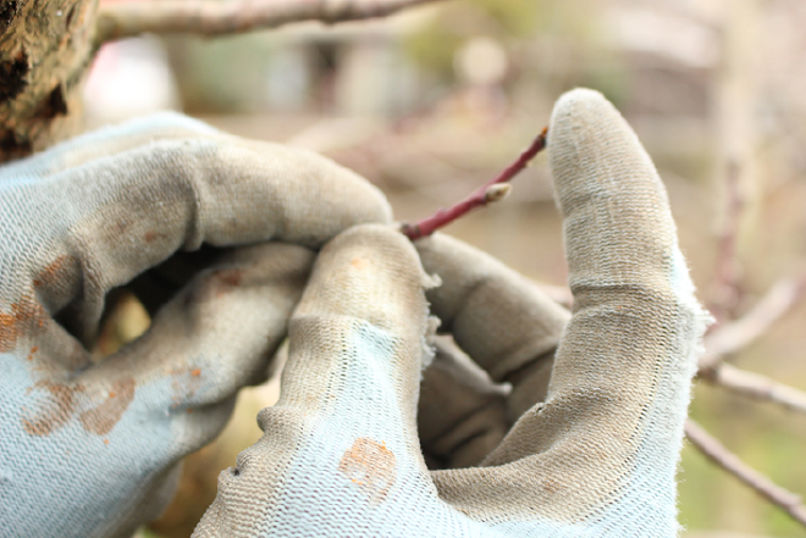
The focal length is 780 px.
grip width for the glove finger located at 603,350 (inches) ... 1.1
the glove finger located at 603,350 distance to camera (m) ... 0.161
